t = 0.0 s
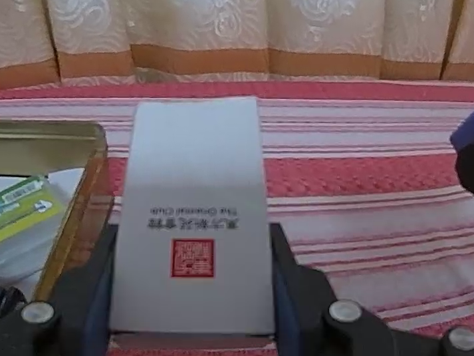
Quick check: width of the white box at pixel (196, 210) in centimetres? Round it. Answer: Around 4 cm.
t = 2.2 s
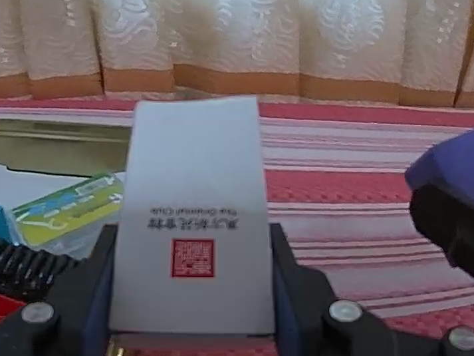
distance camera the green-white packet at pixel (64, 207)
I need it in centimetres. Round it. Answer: Around 23 cm.
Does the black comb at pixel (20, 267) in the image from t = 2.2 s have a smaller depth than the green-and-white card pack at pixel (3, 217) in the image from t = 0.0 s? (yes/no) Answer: Yes.
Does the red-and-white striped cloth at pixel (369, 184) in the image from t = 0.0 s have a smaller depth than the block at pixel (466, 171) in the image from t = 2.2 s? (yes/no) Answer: No.
